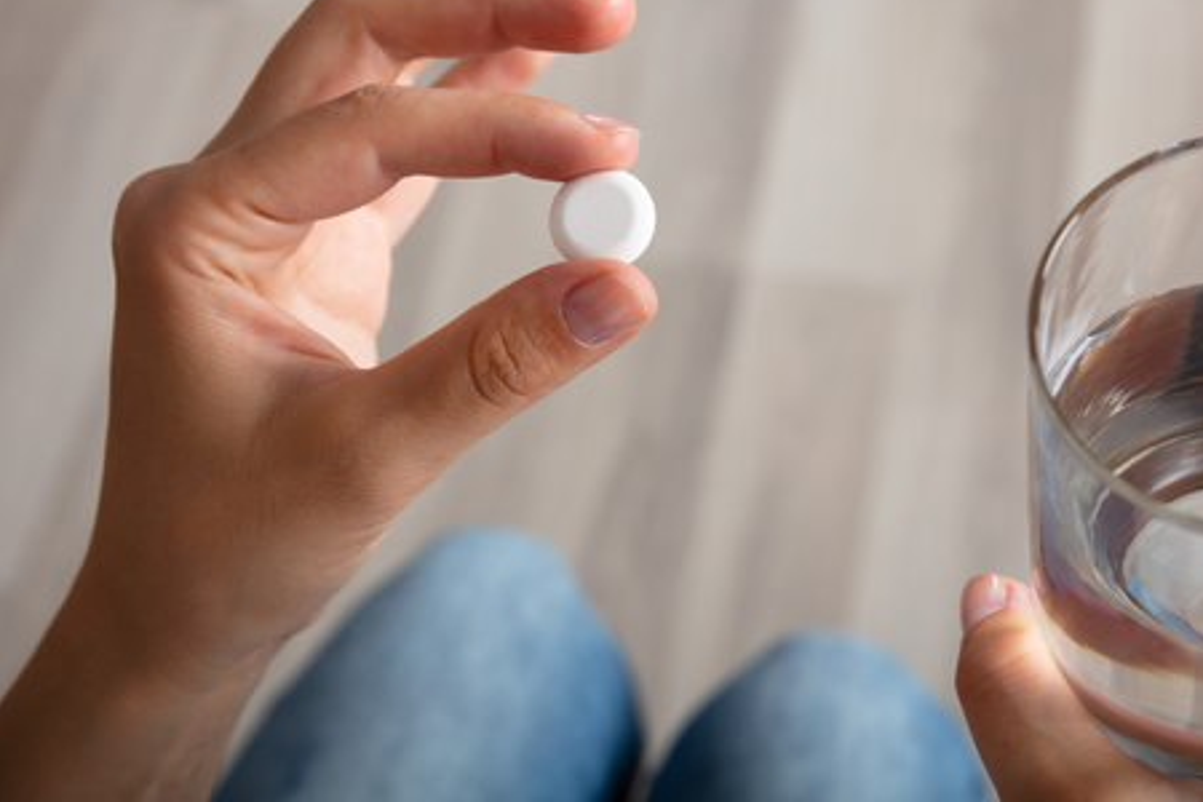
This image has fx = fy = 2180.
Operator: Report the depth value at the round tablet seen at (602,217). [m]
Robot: About 0.333 m
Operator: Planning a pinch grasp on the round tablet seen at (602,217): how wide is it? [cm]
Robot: About 1.6 cm
